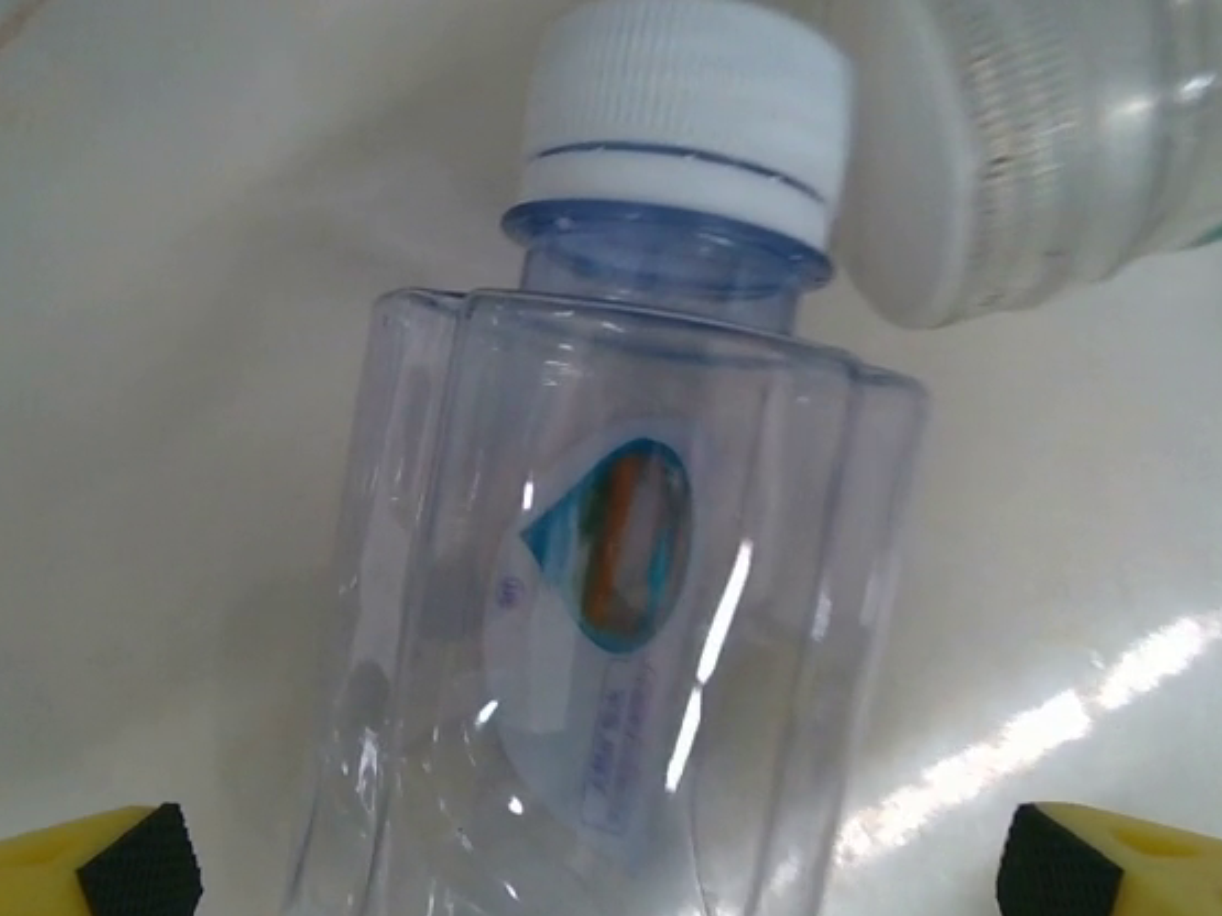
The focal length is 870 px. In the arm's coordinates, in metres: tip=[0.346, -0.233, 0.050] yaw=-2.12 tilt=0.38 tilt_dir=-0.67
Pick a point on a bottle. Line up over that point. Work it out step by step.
Bottle: at (599, 685)
Going straight down, the gripper lands at: (582, 766)
Gap right in the image ~ 0.003 m
Gap up in the image ~ 0.011 m
Image right, in the arm's axes = (cos(yaw), sin(yaw)) = (cos(-2.12), sin(-2.12)) = (-0.522, -0.853)
Image up, in the arm's axes = (-sin(yaw), cos(yaw)) = (0.853, -0.522)
Move = gap right * image right + gap up * image up = 0.003 * (-0.522, -0.853) + 0.011 * (0.853, -0.522) = (0.008, -0.008) m
Goal = tip + move = (0.346, -0.233) + (0.008, -0.008) = (0.354, -0.241) m
Distance to move = sqrt(0.008**2 + (-0.008)**2) = 0.011 m
Already lined up (within 0.02 m)? 0.011 < 0.02, so yes
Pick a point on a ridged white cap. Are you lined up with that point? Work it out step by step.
Ridged white cap: at (688, 102)
Going straight down, the gripper lands at: (582, 766)
Gap right in the image ~ 0.008 m
Gap up in the image ~ 0.071 m
Image right, in the arm's axes = (cos(yaw), sin(yaw)) = (cos(-2.12), sin(-2.12)) = (-0.522, -0.853)
Image up, in the arm's axes = (-sin(yaw), cos(yaw)) = (0.853, -0.522)
Move = gap right * image right + gap up * image up = 0.008 * (-0.522, -0.853) + 0.071 * (0.853, -0.522) = (0.056, -0.044) m
Goal = tip + move = (0.346, -0.233) + (0.056, -0.044) = (0.402, -0.277) m
Distance to move = sqrt(0.056**2 + (-0.044)**2) = 0.071 m
Lined up (within 0.02 m)? 0.071 >= 0.02, so no
